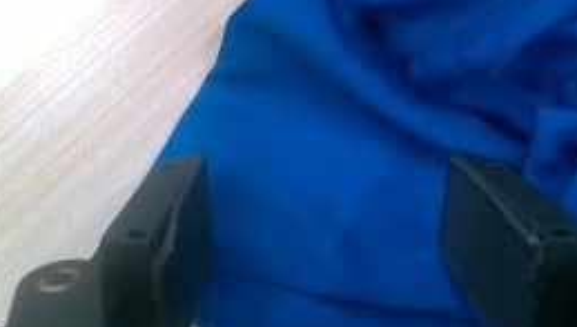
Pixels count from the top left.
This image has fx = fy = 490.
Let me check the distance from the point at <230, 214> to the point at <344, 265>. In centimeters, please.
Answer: 2.5 cm.
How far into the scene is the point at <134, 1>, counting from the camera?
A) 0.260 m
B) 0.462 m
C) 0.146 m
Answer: C) 0.146 m
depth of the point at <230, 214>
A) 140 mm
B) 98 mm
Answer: B) 98 mm
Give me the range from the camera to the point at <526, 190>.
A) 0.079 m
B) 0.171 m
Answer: A) 0.079 m
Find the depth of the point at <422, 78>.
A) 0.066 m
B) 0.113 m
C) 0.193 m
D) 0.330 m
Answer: B) 0.113 m
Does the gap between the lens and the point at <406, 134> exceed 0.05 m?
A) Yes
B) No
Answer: A) Yes
